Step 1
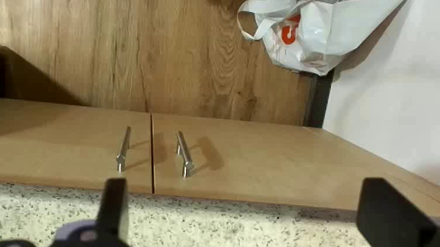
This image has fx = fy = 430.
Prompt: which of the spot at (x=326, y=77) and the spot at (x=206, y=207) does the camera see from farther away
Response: The spot at (x=326, y=77)

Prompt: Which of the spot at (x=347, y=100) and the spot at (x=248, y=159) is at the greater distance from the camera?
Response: The spot at (x=347, y=100)

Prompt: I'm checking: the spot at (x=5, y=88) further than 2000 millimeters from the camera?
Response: No

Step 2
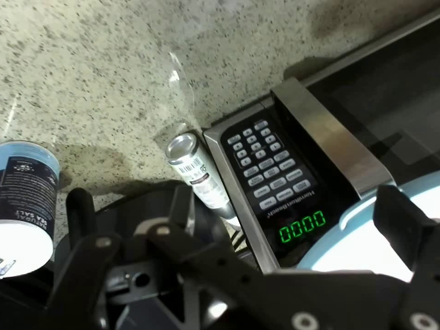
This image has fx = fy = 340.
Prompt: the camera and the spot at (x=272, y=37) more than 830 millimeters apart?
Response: No

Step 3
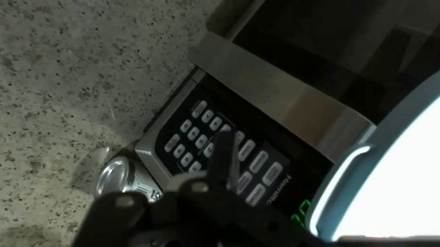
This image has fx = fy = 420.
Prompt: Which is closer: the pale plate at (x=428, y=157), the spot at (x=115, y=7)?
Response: The pale plate at (x=428, y=157)

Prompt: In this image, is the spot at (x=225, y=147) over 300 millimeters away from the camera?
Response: No

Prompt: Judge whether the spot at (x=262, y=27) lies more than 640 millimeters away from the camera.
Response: No

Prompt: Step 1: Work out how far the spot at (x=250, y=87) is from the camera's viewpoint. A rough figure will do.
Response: Around 1242 millimeters

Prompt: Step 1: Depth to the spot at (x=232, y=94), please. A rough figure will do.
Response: Around 1237 millimeters

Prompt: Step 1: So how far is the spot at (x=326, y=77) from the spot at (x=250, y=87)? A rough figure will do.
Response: Around 201 millimeters

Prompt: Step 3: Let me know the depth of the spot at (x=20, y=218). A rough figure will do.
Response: Around 426 millimeters

